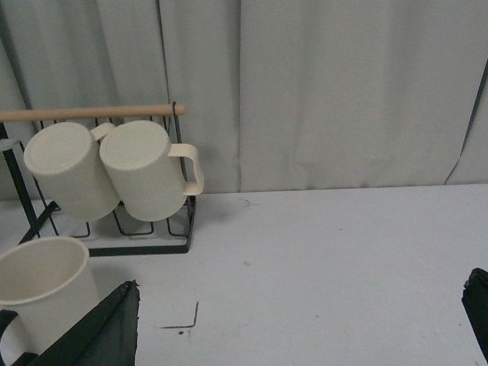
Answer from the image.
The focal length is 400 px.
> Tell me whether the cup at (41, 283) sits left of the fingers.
Yes.
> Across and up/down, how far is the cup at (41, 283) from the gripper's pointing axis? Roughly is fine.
It's 23 centimetres left and 21 centimetres down.
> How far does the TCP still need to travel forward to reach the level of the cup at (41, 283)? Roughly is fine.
Around 23 centimetres forward.
